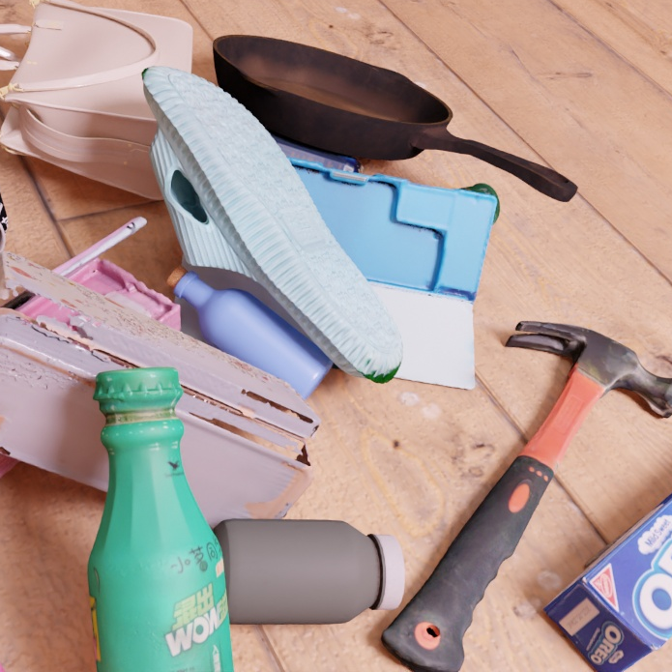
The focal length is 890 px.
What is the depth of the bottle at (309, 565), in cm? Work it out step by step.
Edges: (224, 571), (405, 571)
Physical span: about 10.6 cm
Span in pixels = 405 - 224 = 181 px
Depth = focal length * physical span / span in pixels = 890 * 10.6 / 181 = 52.1 cm
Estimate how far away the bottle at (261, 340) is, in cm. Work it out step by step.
Edges: (168, 281), (328, 372)
Physical span: about 13.1 cm
Span in pixels = sqrt((328 - 168)^2 + (372 - 281)^2) = 184 px
Depth = focal length * physical span / span in pixels = 890 * 13.1 / 184 = 63.4 cm
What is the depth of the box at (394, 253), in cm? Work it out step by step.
Edges: (167, 201), (487, 249)
Physical span: about 25.9 cm
Span in pixels = sqrt((487 - 167)^2 + (249 - 201)^2) = 324 px
Depth = focal length * physical span / span in pixels = 890 * 25.9 / 324 = 71.1 cm
